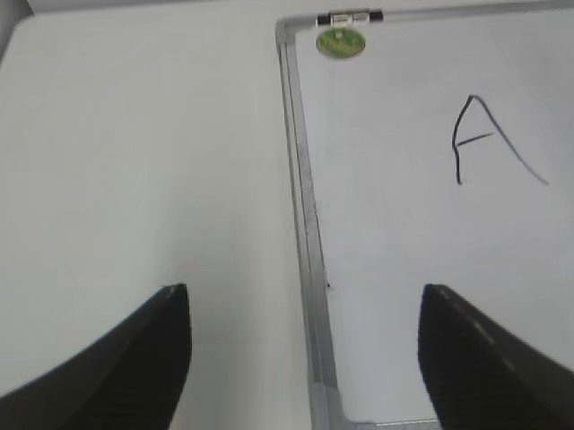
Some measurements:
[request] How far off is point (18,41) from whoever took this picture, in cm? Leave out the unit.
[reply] 52.7
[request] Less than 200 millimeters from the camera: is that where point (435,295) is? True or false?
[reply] True.
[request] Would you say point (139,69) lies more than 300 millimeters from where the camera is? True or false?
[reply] True.
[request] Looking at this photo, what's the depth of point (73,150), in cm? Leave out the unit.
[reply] 43.6
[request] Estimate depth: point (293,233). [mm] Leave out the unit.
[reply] 380
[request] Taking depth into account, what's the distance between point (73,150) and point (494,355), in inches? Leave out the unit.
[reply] 17.3
